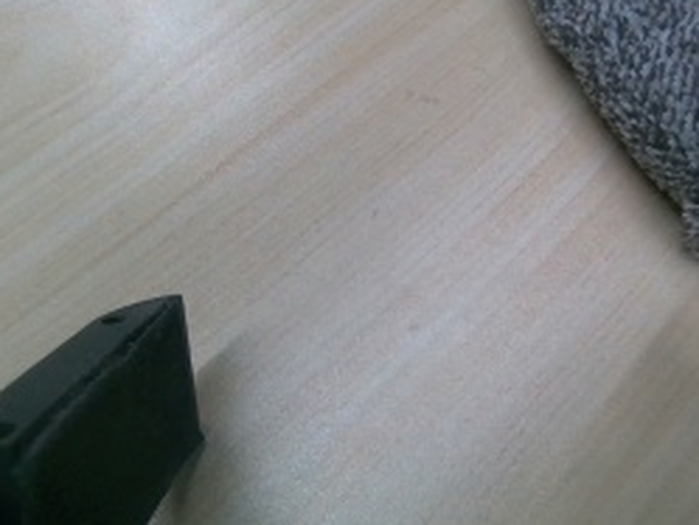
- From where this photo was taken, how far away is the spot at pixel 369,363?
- Approx. 10.7 cm.
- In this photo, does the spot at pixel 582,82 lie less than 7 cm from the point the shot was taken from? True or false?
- False.
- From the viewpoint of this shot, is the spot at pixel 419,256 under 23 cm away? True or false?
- True.
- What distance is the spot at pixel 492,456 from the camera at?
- Approx. 9.7 cm.
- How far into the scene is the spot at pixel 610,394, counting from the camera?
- Approx. 10.0 cm.
